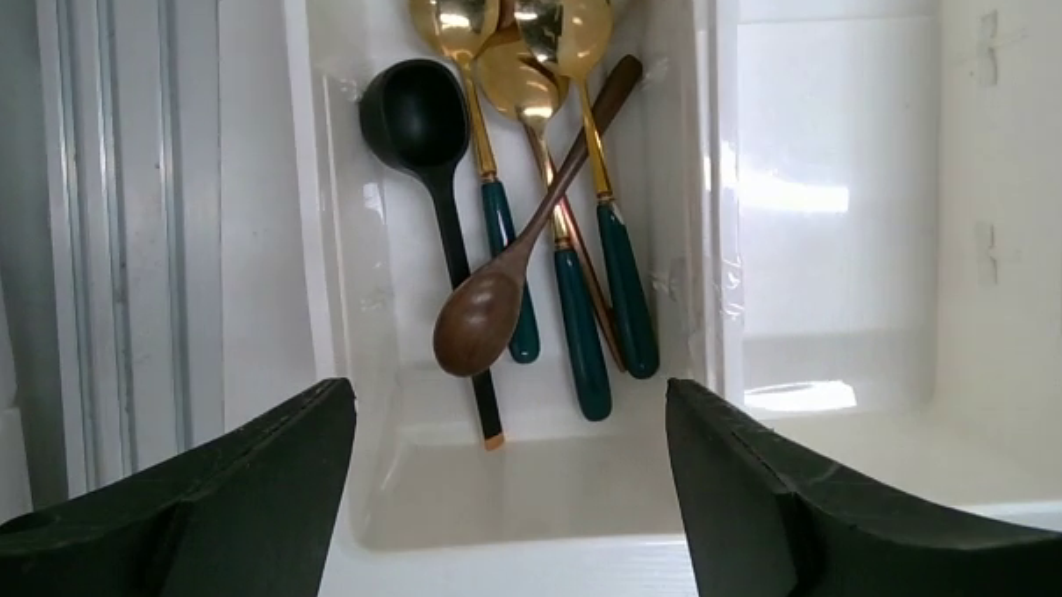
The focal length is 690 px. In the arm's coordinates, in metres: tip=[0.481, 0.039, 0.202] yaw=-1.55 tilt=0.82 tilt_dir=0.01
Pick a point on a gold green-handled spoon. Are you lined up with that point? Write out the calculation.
Gold green-handled spoon: pixel (564, 11)
Spot straight below the gripper: (517, 330)
Gap right in the image ≈ 0.021 m
Gap up in the image ≈ 0.129 m
Image right, in the arm's axes = (cos(yaw), sin(yaw)) = (cos(-1.55), sin(-1.55)) = (0.021, -1.000)
Image up, in the arm's axes = (-sin(yaw), cos(yaw)) = (1.000, 0.021)
Move = gap right × image right + gap up × image up = 0.021 × (0.021, -1.000) + 0.129 × (1.000, 0.021) = (0.129, -0.018) m
Target = tip + move = (0.481, 0.039) + (0.129, -0.018) = (0.610, 0.021) m
Length of the move = √(0.129² + (-0.018)²) = 0.130 m
Lined up (within 0.02 m)? 0.130 ≥ 0.02, so no
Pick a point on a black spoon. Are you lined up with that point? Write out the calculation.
Black spoon: pixel (411, 107)
Spot straight below the gripper: (517, 330)
Gap right in the image ≈ -0.043 m
Gap up in the image ≈ 0.095 m
Image right, in the arm's axes = (cos(yaw), sin(yaw)) = (cos(-1.55), sin(-1.55)) = (0.021, -1.000)
Image up, in the arm's axes = (-sin(yaw), cos(yaw)) = (1.000, 0.021)
Move = gap right × image right + gap up × image up = -0.043 × (0.021, -1.000) + 0.095 × (1.000, 0.021) = (0.094, 0.045) m
Target = tip + move = (0.481, 0.039) + (0.094, 0.045) = (0.575, 0.084) m
Length of the move = √(0.094² + 0.045²) = 0.104 m
Lined up (within 0.02 m)? 0.104 ≥ 0.02, so no
